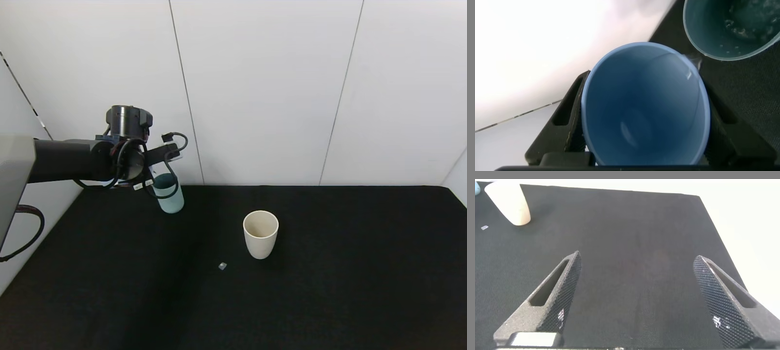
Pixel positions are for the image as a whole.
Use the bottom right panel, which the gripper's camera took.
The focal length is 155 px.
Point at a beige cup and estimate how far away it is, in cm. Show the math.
Position in the image: (508, 202)
Edge pixels: (499, 210), (523, 192)
Span in pixels = √((523 − 499)² + (210 − 192)²) = 30 px
Actual span ≈ 8.0 cm
Distance from the camera = focal length × actual span ÷ span in pixels = 155 × 8.0 ÷ 30 = 41.3 cm
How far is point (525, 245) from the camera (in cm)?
41.5
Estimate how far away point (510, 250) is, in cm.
40.2
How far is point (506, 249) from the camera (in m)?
0.40
